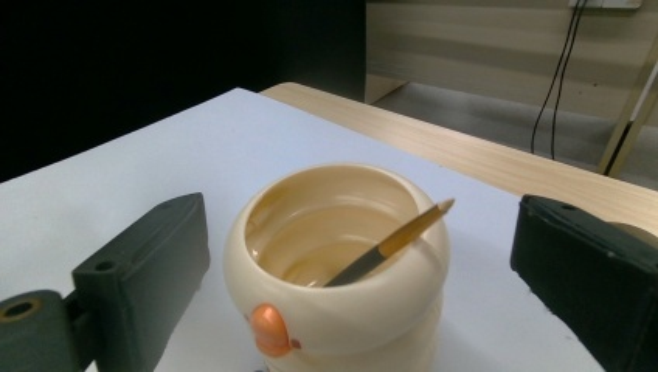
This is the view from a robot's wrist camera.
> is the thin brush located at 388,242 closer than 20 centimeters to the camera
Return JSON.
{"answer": true}
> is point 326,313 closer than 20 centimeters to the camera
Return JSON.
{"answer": true}
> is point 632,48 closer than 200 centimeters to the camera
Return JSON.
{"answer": true}
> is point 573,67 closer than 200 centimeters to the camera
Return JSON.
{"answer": true}
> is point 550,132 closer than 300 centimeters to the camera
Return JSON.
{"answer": true}
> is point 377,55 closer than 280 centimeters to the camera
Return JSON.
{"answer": true}
